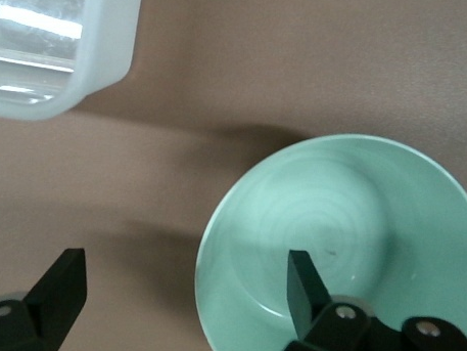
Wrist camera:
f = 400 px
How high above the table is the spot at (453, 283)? 35 millimetres
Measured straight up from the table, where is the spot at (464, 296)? 39 millimetres
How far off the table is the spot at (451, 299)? 35 millimetres
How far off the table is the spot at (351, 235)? 0 millimetres
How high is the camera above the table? 194 millimetres
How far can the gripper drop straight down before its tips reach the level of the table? 38 millimetres
